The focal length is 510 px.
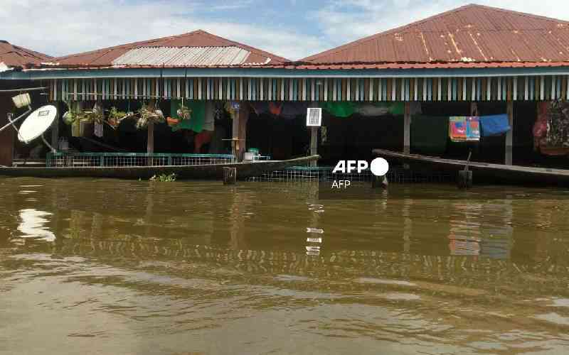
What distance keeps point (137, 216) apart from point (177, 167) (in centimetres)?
609

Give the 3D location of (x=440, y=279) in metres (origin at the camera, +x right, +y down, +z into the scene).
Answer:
(1.17, 0.76, 3.82)

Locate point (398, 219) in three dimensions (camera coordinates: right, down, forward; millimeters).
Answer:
(1566, 571, 6996)

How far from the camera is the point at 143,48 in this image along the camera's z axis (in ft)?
59.6

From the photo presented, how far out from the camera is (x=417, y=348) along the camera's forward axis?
2.52 meters

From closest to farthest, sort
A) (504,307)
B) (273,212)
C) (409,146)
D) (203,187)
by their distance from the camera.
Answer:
(504,307) < (273,212) < (203,187) < (409,146)

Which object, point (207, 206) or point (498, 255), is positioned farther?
point (207, 206)

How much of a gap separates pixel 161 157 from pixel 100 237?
399 inches

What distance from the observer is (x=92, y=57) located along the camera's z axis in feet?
57.5

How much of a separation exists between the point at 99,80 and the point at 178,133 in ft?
10.7

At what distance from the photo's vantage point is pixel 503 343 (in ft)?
8.57

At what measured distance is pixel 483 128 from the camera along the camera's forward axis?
1407 centimetres

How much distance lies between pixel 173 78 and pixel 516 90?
31.0ft

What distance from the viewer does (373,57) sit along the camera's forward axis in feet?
51.9

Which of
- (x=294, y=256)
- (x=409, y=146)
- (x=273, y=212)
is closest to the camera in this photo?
(x=294, y=256)

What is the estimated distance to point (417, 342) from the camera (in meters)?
2.60

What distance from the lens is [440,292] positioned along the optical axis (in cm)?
347

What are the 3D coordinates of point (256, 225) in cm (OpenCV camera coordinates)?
(-34, 59, 626)

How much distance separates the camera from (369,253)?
15.5 ft

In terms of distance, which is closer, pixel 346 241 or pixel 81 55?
pixel 346 241

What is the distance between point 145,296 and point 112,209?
470cm

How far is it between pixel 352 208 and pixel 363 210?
0.95ft
